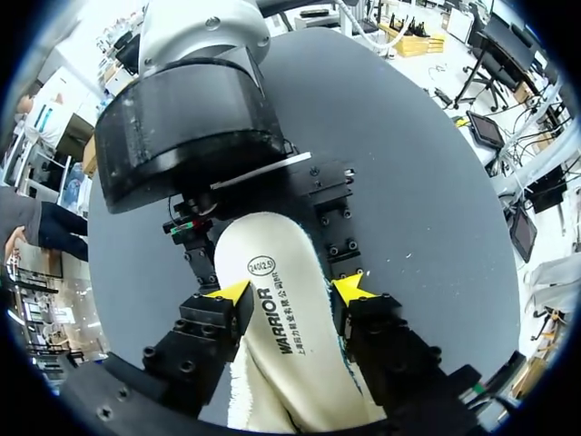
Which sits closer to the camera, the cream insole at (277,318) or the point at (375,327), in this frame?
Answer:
The point at (375,327).
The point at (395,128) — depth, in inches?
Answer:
6.6 inches.
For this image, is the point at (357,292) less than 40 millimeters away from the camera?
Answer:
No.
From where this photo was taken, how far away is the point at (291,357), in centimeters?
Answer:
9.4 centimeters.
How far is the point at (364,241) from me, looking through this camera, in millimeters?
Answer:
150 millimeters.
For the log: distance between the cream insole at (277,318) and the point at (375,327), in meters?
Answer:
0.059 meters.
